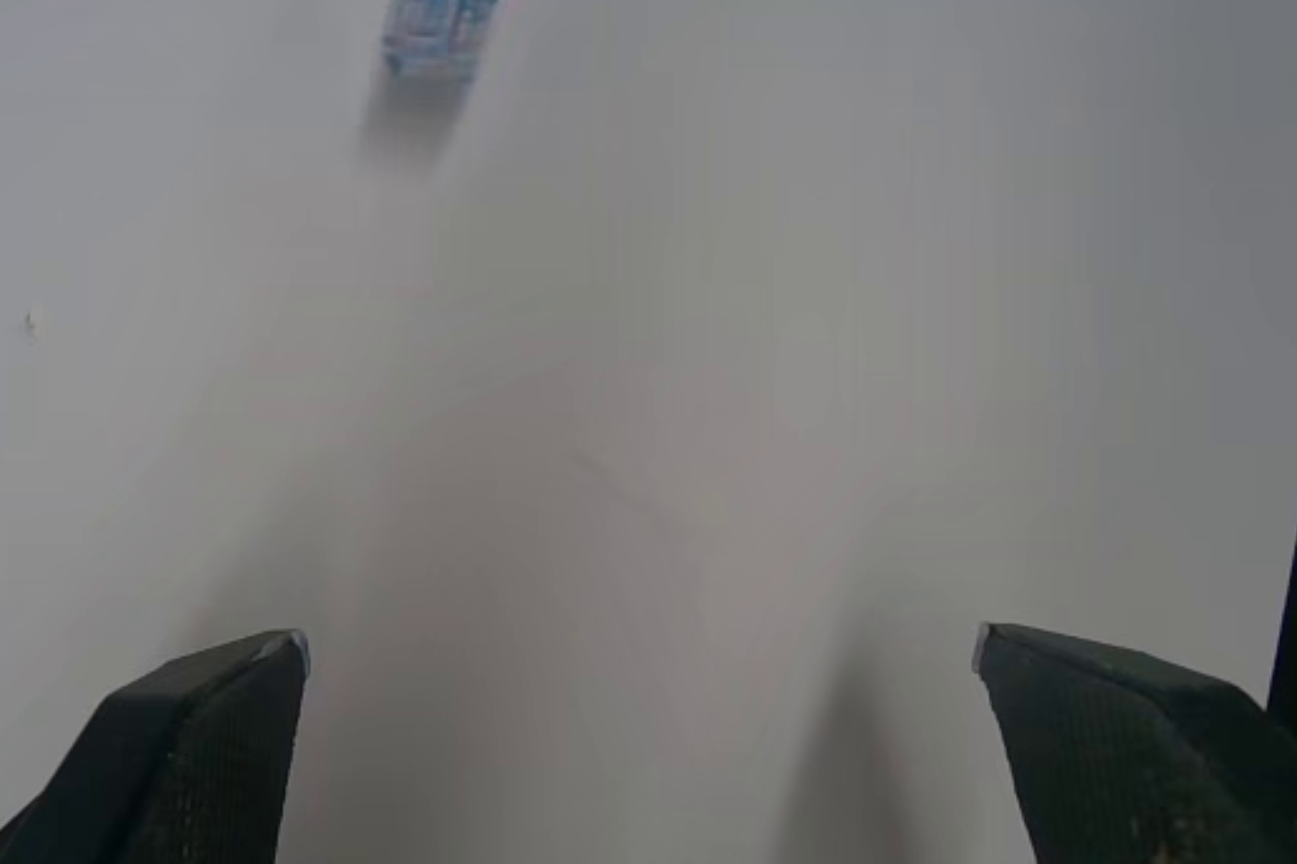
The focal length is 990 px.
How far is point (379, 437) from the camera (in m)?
0.13
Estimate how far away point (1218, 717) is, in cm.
7.0
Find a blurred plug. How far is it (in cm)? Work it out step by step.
Pixel: (441, 18)
Opposite edges: (392, 7), (487, 30)
Size in pixels = sqrt((487 - 392)^2 + (30 - 7)^2) = 98 px
True size ≈ 1.5 cm
Depth = focal length * true size / size in pixels = 990 * 1.5 / 98 = 15.2 cm
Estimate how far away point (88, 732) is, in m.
0.07
